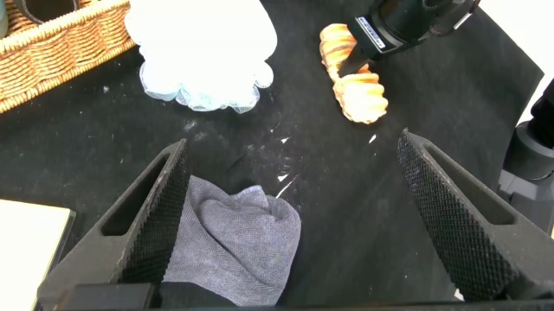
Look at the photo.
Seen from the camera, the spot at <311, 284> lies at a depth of 10.9 in.
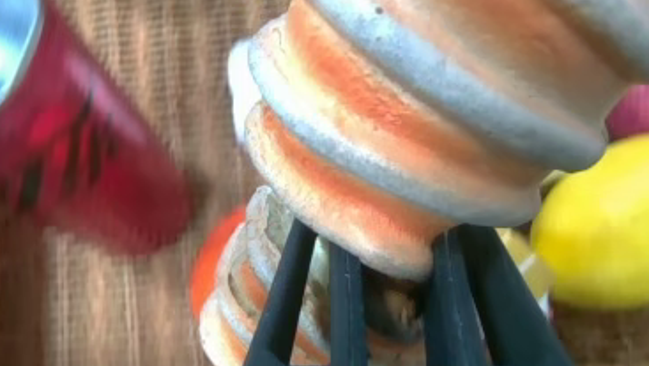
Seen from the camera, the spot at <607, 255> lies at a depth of 8.7 in.
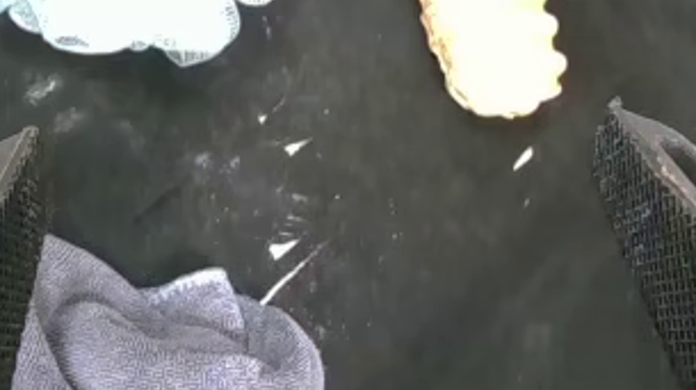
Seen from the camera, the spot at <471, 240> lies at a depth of 13.9 in.
